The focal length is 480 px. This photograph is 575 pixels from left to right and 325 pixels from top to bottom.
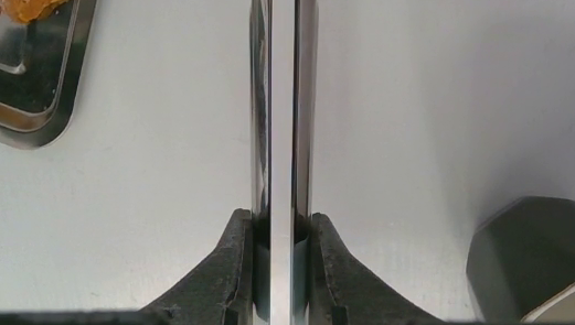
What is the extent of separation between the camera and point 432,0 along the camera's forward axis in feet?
0.793

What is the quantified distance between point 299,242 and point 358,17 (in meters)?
0.169

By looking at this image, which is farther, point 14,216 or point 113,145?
point 14,216

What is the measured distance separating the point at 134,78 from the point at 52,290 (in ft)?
0.528

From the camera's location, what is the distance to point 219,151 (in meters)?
0.280

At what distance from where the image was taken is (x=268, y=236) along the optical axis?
111 millimetres

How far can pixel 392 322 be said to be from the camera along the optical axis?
6.9cm

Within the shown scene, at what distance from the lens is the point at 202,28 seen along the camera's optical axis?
0.870 ft

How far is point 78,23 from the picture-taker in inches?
10.56

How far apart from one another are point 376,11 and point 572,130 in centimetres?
11.9

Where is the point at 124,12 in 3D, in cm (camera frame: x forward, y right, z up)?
(27.0, -9.3, 8.5)

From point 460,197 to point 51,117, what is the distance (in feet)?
0.800

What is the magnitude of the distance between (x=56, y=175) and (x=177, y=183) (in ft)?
0.266

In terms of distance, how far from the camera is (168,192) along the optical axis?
0.958ft

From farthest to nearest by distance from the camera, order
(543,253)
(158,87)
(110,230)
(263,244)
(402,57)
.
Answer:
(110,230), (158,87), (402,57), (543,253), (263,244)

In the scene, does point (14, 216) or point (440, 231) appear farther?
point (14, 216)

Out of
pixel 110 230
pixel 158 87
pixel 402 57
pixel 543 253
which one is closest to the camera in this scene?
pixel 543 253

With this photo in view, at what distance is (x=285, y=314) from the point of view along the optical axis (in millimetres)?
107

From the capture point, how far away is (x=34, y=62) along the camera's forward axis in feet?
0.941

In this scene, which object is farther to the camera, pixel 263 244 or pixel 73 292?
pixel 73 292

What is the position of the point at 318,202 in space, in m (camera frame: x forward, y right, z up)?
(0.277, 0.018, -0.023)

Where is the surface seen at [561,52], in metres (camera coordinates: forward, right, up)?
(0.237, 0.137, 0.055)

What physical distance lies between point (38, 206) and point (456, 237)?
0.262 metres
